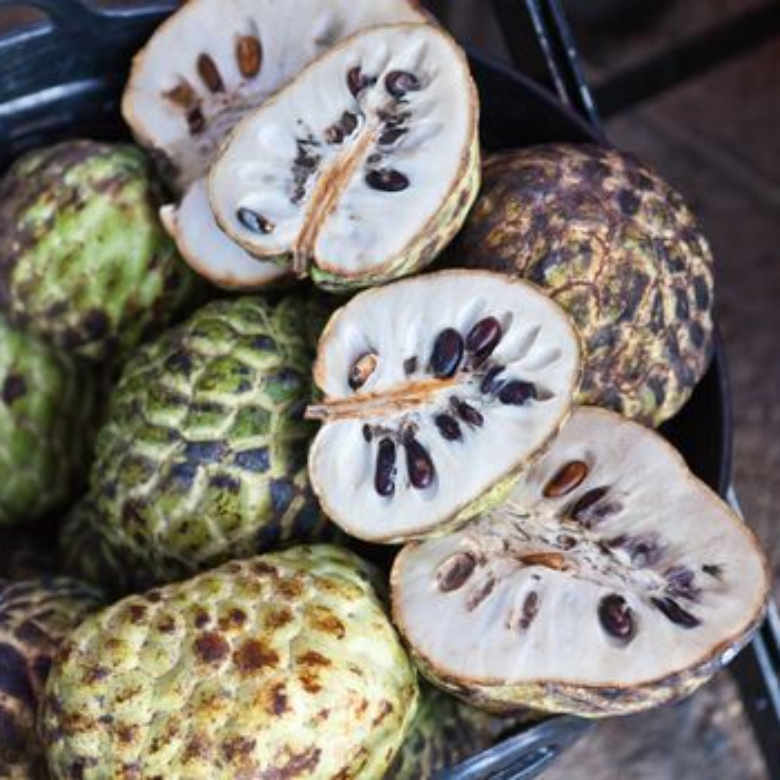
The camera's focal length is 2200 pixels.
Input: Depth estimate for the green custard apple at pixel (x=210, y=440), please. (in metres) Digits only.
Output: 0.654
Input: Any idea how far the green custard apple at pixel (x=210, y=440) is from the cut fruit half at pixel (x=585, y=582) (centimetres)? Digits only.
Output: 11.8
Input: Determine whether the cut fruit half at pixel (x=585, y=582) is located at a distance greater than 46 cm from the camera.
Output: Yep.
